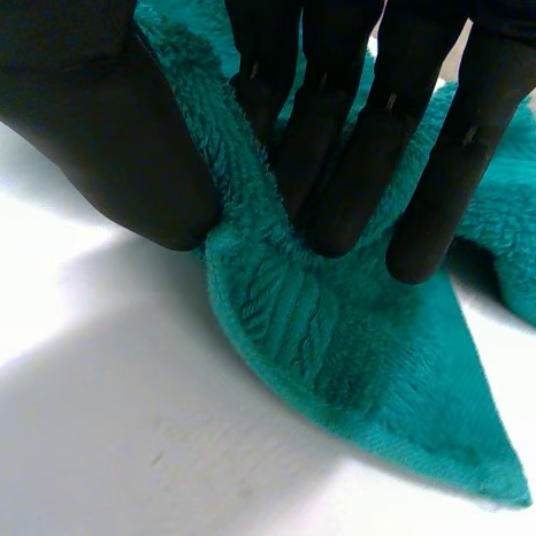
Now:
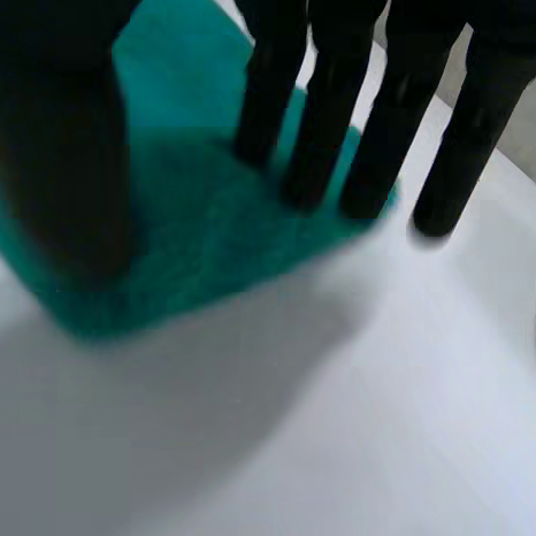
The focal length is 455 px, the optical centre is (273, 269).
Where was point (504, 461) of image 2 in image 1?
out of view
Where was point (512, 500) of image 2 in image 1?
out of view
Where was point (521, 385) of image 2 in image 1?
out of view
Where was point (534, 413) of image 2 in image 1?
out of view
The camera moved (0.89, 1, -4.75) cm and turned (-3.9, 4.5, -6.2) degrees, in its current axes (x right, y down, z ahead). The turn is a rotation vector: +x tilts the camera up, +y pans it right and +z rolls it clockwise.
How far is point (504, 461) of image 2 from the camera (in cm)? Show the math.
In image 1: out of view, so can't triangulate
Depth ≈ 18.4 cm
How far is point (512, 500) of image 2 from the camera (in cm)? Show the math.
In image 1: out of view, so can't triangulate
Depth ≈ 17.2 cm
